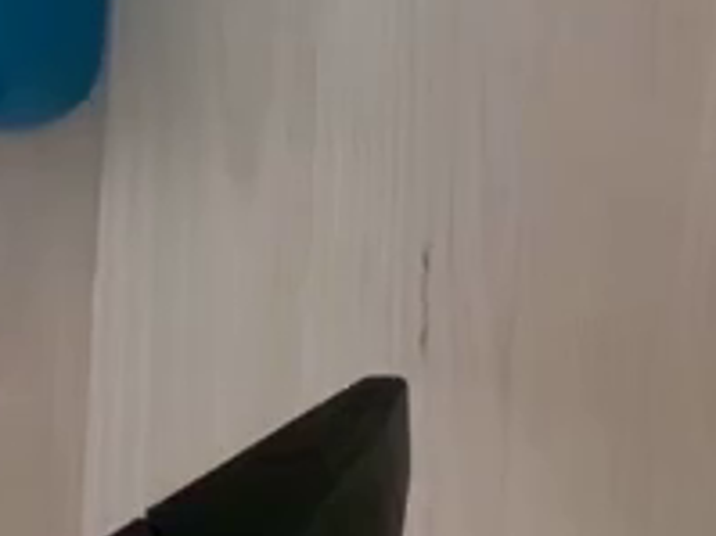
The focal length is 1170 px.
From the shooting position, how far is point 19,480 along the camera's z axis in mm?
279

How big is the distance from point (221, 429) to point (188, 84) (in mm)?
77

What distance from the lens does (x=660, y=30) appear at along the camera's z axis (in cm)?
24.5

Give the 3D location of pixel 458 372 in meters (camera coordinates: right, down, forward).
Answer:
(0.023, 0.023, 0.256)

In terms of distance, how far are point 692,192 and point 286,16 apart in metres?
0.097

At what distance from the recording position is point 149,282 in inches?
10.67

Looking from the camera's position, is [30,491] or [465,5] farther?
[30,491]

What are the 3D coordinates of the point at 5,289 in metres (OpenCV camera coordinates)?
(-0.077, 0.005, 0.278)

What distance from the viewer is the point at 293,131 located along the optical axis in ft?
0.863

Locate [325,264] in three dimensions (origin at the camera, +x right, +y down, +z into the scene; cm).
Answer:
(-0.6, -0.1, 26.2)

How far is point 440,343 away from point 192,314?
0.056 m

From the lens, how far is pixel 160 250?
270 millimetres

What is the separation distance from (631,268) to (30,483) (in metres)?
0.143

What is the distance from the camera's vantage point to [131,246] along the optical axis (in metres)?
0.272

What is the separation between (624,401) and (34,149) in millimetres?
143

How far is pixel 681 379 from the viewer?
0.803 ft

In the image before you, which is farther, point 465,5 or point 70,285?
point 70,285

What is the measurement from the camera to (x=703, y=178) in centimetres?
24.3

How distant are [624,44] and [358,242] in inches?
2.85

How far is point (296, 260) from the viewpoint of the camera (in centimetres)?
26.3
